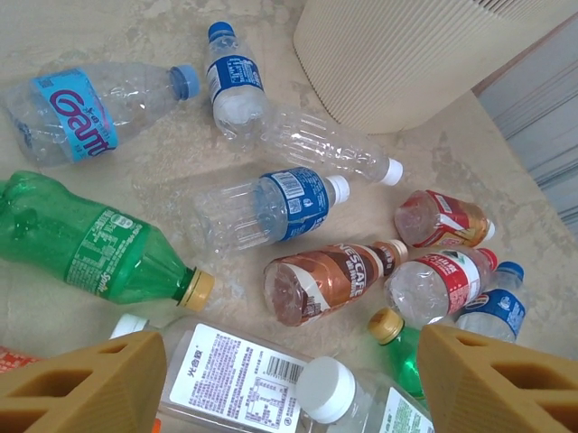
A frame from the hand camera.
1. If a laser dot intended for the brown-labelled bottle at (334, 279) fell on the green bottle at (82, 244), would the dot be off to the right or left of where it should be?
Left.
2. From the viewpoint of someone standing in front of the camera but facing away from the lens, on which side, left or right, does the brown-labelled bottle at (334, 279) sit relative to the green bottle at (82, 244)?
Right.
